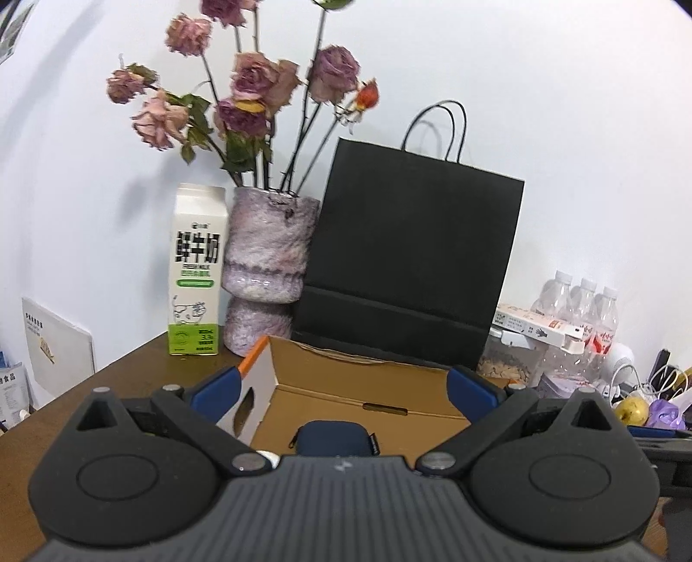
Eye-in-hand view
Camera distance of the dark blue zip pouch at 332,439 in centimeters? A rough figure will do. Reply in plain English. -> I'd estimate 28 cm.
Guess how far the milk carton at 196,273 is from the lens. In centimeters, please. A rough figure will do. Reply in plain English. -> 40 cm.
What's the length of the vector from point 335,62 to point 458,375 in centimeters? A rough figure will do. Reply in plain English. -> Roughly 34 cm in a straight line.
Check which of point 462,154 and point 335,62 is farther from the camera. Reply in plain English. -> That would be point 462,154.
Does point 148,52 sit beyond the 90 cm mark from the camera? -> No
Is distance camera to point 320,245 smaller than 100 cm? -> Yes
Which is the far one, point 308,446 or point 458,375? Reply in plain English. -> I think point 308,446.
